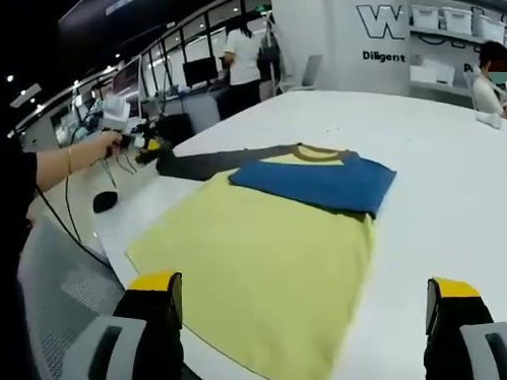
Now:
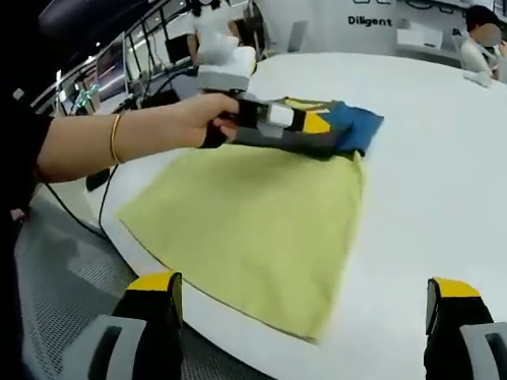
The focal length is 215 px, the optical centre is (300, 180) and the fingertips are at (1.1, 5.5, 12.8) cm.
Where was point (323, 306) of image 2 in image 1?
[325, 368]
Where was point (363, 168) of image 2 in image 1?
[372, 231]
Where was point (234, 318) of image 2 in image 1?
[237, 371]
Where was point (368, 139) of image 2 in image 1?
[379, 198]
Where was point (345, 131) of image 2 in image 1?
[357, 187]
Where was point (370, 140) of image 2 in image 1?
[381, 199]
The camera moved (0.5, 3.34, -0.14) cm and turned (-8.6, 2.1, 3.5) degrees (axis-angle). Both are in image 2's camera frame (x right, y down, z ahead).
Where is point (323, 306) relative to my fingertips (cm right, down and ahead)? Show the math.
Match in image 1: (325, 368)
Lens distortion: too large to triangulate
Depth by eye ≈ 16.4 cm
Right of the camera ≈ 2.0 cm
Down from the camera ≈ 11.0 cm
From the fingertips = (right, down, depth) - fingertips = (2.0, 11.0, 16.4) - (1.1, 5.5, 12.8) = (0.9, 5.5, 3.6) cm
Is that point where the fingertips would close? no
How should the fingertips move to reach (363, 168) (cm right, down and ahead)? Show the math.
Match in image 1: (372, 231)
Lens distortion: too large to triangulate
Depth by eye ≈ 27.9 cm
Right of the camera ≈ 8.4 cm
Down from the camera ≈ -1.6 cm
From the fingertips = (right, down, depth) - fingertips = (8.4, -1.6, 27.9) - (1.1, 5.5, 12.8) = (7.3, -7.1, 15.1) cm
Is that point where the fingertips would close? no
